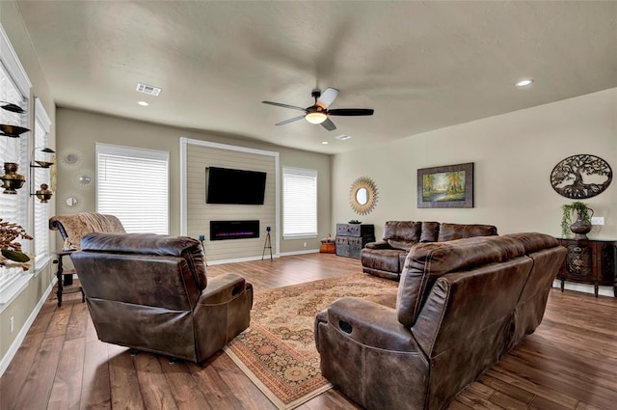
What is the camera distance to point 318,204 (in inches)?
330

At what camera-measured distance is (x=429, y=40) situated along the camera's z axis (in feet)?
9.43

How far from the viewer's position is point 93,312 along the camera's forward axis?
2342 millimetres

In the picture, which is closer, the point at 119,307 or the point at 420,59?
the point at 119,307

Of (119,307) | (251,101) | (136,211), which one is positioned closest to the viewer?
(119,307)

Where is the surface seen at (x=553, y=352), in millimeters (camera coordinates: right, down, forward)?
(2074, 1247, 2439)

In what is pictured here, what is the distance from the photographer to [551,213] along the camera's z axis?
454cm

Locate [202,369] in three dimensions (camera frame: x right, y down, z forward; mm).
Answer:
(-794, 1232, 2170)

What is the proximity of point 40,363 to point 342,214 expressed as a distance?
6839 mm

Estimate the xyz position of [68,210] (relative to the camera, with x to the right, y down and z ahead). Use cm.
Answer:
(-400, 10, 482)

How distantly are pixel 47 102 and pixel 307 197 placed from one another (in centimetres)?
561

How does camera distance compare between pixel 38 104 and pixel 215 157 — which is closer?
pixel 38 104

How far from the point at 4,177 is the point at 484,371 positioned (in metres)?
3.59

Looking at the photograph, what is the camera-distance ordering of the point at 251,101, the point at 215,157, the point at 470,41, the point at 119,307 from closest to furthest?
1. the point at 119,307
2. the point at 470,41
3. the point at 251,101
4. the point at 215,157

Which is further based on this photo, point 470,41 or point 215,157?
point 215,157

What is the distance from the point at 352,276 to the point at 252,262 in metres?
2.52

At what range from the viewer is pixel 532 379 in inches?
80.8

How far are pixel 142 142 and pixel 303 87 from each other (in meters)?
3.49

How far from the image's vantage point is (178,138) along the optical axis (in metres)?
5.89

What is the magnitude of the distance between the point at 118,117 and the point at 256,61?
344 centimetres

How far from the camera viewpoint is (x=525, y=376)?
6.84 feet

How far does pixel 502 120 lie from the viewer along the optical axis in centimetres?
509

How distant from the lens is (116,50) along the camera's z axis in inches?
119
